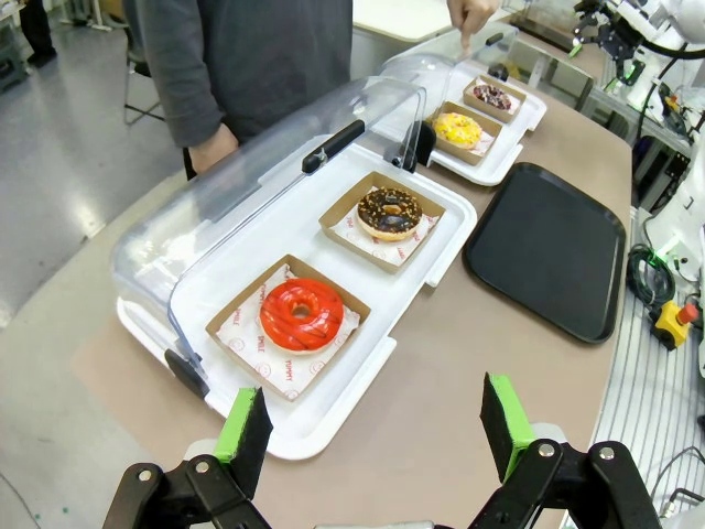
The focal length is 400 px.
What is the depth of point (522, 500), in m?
0.074
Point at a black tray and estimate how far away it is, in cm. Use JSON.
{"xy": [544, 245], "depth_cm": 60.5}
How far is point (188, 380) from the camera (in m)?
0.367
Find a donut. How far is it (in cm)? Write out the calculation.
Position in the image: (302, 311)
Endpoints: (266, 297), (336, 332)
Size in pixels = √((336 - 266)² + (332 - 297)²) = 78 px
Actual size ≈ 8.8 cm
Depth = focal length × actual size / size in pixels = 400 × 8.8 / 78 = 45.1 cm
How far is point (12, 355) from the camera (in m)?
1.238
